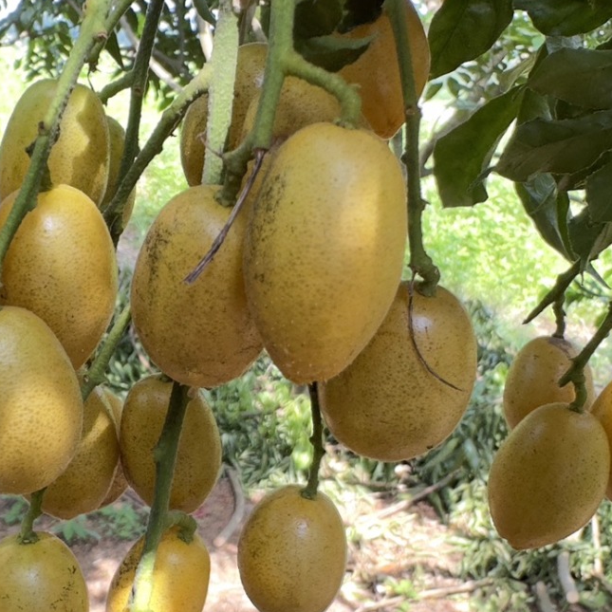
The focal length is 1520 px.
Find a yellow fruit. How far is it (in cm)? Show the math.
Location: (324, 250)
Opposite edges: (303, 381), (343, 128)
Span in the image = √((343 − 303)² + (381 − 128)²) = 256 px
Real span ≈ 3.6 cm
Depth = focal length × real span / span in the image = 1520 × 3.6 / 256 = 21.4 cm
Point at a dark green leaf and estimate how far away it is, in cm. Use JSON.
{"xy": [468, 16], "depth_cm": 32.0}
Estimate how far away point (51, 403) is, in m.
0.236
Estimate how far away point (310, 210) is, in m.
0.208
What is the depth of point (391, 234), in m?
0.214
